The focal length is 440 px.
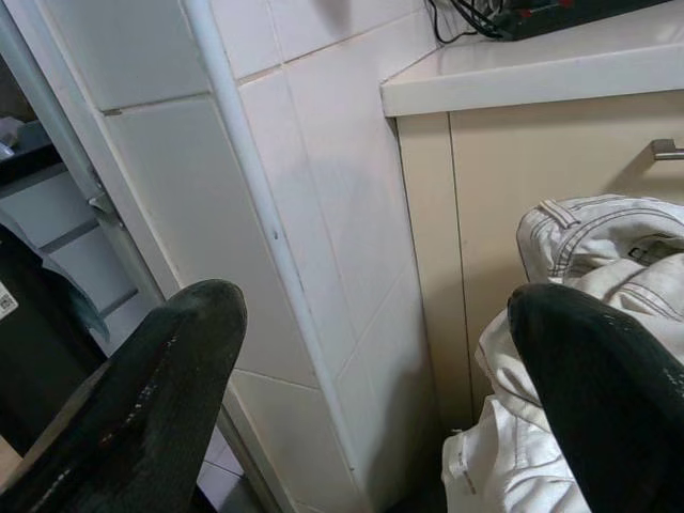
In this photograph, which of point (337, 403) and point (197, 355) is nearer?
point (197, 355)

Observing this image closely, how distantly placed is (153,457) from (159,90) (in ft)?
0.87

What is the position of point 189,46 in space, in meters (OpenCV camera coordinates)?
(-0.090, -0.125, 0.243)

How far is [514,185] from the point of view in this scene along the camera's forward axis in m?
0.44

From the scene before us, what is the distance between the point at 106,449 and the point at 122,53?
0.934 ft

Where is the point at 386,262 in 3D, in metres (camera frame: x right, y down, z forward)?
(0.047, 0.001, 0.479)

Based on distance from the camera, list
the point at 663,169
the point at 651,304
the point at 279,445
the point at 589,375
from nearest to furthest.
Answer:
the point at 589,375, the point at 651,304, the point at 663,169, the point at 279,445

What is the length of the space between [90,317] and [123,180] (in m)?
0.13

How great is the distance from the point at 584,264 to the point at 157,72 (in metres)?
0.31

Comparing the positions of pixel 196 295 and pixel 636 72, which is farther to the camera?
pixel 636 72

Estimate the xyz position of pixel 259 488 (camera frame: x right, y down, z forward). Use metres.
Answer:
(-0.119, 0.316, 0.591)

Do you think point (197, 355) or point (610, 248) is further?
point (610, 248)

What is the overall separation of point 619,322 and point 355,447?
1.429 feet

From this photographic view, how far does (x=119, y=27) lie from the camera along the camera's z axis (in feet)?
0.83

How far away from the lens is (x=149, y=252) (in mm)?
356

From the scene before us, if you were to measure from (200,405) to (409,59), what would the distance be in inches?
19.22

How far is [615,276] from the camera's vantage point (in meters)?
0.25

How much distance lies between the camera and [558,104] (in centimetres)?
37.6

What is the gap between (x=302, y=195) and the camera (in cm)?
33.2

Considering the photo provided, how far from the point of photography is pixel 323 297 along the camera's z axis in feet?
1.22

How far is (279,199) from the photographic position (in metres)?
0.31

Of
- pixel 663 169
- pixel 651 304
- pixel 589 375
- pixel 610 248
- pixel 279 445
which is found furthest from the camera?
pixel 279 445

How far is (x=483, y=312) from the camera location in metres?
0.55
